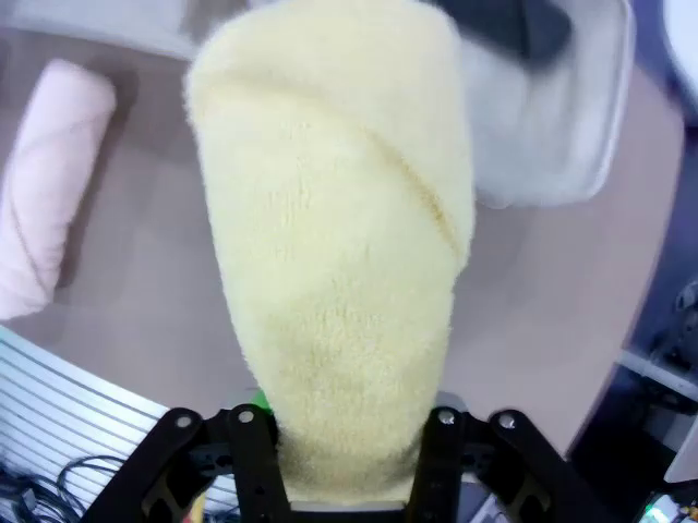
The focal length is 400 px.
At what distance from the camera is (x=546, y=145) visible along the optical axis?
301 mm

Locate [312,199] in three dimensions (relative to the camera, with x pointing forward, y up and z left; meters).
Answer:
(0.081, 0.015, 0.008)

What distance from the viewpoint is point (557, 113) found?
301mm

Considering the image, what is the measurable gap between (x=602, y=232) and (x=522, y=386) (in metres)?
0.211

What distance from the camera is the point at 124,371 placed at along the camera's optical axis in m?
0.319

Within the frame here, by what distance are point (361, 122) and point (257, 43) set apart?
29 mm

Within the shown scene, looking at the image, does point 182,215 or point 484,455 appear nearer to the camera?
point 484,455

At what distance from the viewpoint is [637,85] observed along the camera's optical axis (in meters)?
0.386

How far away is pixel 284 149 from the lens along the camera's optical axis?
7.8 centimetres

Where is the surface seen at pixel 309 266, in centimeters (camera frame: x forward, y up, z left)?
(8.5, 0.1, 0.9)

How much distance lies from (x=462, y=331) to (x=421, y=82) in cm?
34.1

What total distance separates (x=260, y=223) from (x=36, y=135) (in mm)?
264

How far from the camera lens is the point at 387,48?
0.236 ft

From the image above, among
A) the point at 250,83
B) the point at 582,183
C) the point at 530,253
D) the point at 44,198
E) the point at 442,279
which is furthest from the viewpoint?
the point at 530,253

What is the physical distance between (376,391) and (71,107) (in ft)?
0.960

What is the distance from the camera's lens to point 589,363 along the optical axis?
0.439m

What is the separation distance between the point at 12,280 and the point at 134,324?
12.2cm

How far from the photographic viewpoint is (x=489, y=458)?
9.7 cm

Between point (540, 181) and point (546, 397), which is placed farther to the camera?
point (546, 397)

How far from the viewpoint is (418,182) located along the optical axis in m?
0.084

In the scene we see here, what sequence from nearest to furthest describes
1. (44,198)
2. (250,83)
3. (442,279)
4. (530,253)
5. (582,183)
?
(250,83)
(442,279)
(44,198)
(582,183)
(530,253)

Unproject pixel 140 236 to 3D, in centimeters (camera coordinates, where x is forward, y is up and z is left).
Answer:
(30.3, 2.8, 18.2)

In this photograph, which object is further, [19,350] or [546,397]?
[546,397]
